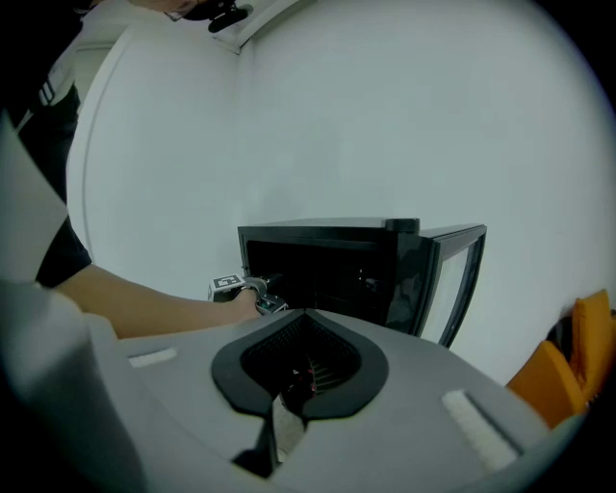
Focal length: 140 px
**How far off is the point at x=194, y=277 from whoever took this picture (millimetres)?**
approximately 740 millimetres

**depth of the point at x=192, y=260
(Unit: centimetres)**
approximately 72.8 centimetres

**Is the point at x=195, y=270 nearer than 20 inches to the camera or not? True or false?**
false

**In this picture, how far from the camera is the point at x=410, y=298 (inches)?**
approximately 5.6 inches

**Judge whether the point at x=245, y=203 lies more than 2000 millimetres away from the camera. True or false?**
false

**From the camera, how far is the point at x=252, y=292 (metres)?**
approximately 0.270 metres

